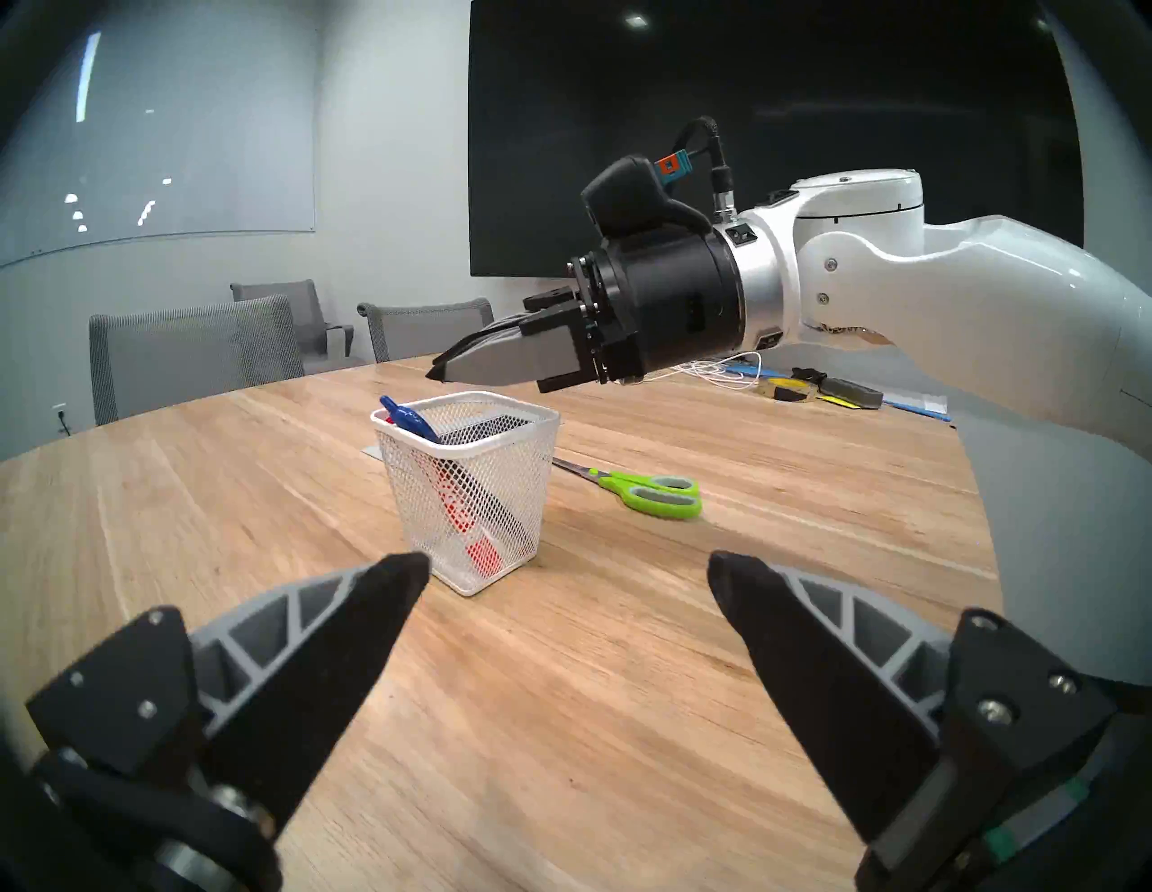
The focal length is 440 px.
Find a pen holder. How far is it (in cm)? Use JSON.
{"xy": [470, 493], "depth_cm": 24.5}
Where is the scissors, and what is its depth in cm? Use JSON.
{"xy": [662, 497], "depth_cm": 39.6}
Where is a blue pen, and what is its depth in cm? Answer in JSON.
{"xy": [410, 419], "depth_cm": 24.7}
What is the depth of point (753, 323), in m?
0.23
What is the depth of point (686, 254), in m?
0.22
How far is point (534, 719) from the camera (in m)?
0.20
